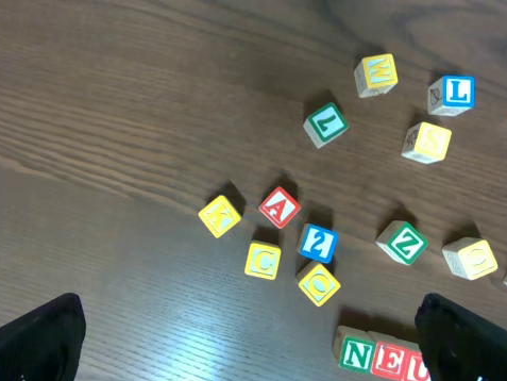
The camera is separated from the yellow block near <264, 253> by 0.324 m.
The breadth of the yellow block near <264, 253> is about 0.030 m.
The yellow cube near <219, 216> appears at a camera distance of 0.327 m.
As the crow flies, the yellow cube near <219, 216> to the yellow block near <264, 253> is 0.055 m.
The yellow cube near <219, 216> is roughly 0.031 m across.
